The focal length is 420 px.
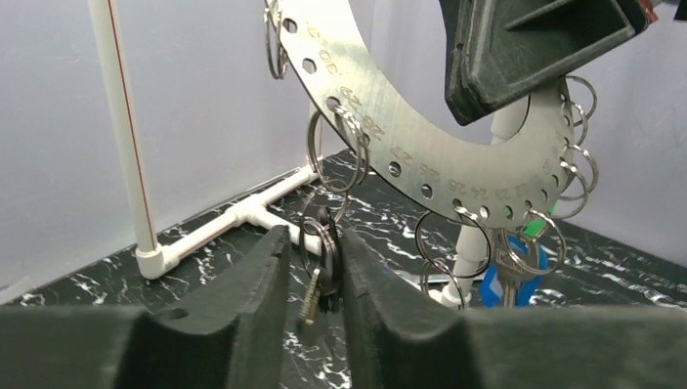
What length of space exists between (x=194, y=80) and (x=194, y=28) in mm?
78

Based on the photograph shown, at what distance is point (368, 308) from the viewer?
8.1cm

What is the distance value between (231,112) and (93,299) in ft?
1.20

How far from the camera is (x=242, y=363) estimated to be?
0.07 metres

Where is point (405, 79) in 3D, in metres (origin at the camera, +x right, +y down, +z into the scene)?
(0.133, -0.252, 0.929)

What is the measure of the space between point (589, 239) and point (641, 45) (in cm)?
31.6

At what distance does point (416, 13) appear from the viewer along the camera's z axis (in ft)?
2.81

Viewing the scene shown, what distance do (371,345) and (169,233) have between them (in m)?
0.67

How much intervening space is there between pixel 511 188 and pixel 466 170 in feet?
0.07

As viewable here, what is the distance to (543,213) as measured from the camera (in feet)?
0.46

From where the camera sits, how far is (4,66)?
1.501ft

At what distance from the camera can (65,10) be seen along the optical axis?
0.49 meters

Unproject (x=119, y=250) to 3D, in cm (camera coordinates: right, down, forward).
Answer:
(-33.9, 8.5, 61.9)

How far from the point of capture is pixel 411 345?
4.5 cm

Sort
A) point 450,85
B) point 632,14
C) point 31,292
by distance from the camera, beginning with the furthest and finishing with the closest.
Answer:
point 31,292, point 632,14, point 450,85

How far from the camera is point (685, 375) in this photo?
32 millimetres

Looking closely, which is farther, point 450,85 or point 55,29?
point 55,29

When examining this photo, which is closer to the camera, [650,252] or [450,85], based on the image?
[450,85]

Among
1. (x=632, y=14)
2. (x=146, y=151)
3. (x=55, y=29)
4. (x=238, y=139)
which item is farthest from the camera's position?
(x=238, y=139)

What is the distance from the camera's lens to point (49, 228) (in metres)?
0.56

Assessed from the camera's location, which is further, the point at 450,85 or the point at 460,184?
the point at 450,85

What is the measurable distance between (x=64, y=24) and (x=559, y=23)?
0.55 m

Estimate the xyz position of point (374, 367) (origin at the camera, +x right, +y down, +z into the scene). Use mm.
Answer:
(5, 28, 68)
